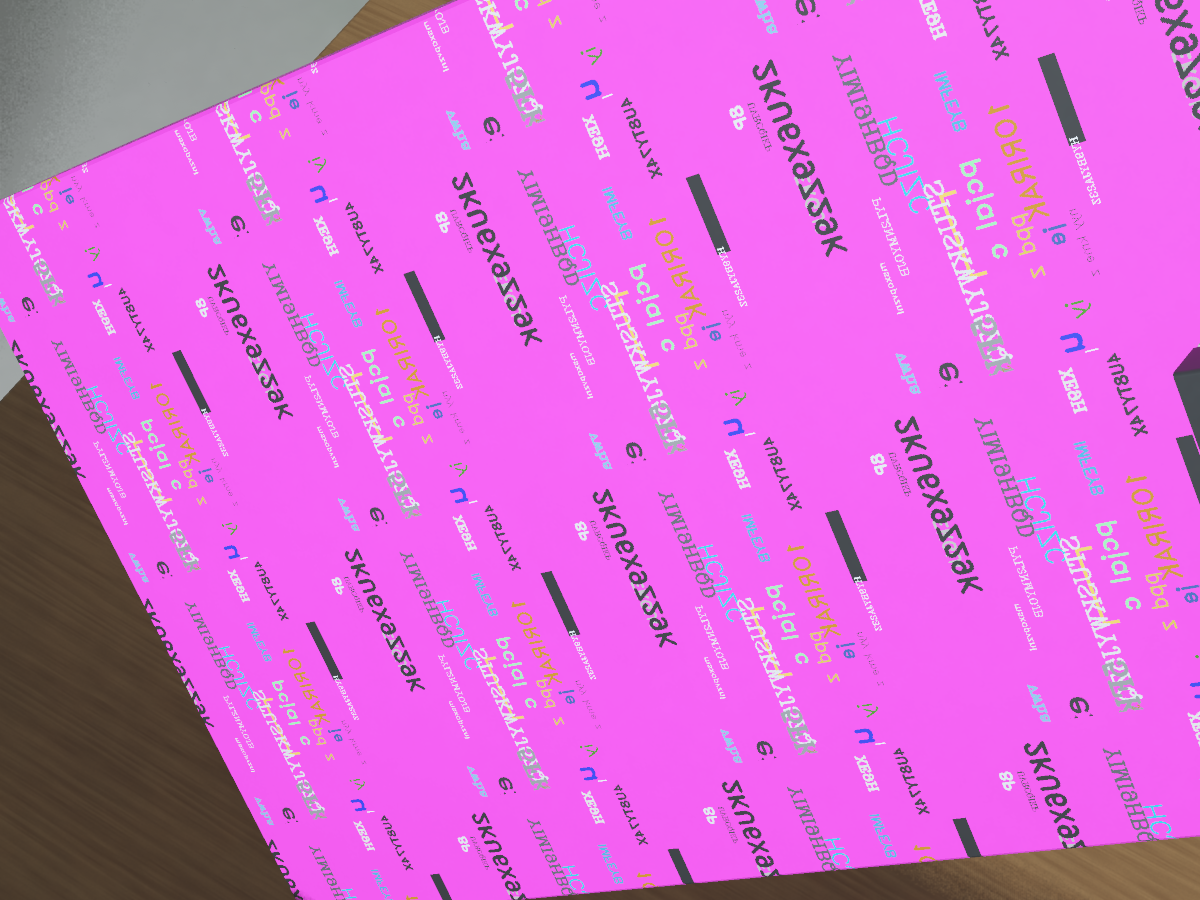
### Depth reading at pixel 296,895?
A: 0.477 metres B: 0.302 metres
A: 0.477 metres

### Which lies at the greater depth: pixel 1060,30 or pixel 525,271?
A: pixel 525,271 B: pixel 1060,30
A: pixel 525,271

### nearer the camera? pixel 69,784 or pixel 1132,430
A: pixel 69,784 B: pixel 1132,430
B: pixel 1132,430

